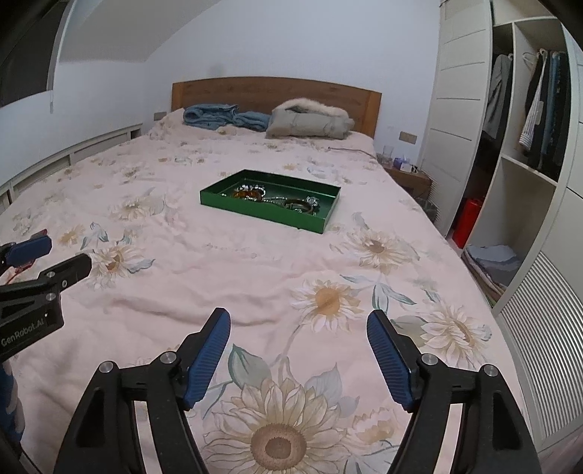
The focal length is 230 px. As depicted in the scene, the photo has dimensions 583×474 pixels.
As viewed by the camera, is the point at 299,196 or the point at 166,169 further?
the point at 166,169

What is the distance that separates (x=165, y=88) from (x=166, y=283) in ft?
7.648

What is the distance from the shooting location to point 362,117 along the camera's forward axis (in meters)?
1.678

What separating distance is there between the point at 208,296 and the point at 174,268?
0.279 ft

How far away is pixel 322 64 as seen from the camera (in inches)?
59.93

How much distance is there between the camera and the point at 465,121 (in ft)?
3.560

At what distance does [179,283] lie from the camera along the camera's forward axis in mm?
299

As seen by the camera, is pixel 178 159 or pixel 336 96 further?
pixel 336 96

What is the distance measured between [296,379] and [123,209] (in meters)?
0.540

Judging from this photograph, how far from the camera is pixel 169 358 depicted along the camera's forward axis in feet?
0.212

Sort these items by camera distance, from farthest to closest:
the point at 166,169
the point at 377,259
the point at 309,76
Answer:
1. the point at 309,76
2. the point at 166,169
3. the point at 377,259

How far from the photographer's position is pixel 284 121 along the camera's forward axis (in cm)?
135.4

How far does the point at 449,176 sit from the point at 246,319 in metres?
1.680

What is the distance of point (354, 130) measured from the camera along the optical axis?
174.3 cm

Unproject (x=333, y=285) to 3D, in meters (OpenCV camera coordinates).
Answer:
(0.061, 0.070, 0.327)

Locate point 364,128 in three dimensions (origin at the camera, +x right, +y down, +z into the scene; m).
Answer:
(0.602, -0.910, 1.718)

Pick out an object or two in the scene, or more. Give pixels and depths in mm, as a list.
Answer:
- white wardrobe (462, 106): 1098 mm
- small wooden nightstand (410, 180): 1554 mm

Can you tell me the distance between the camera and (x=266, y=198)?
0.571 metres
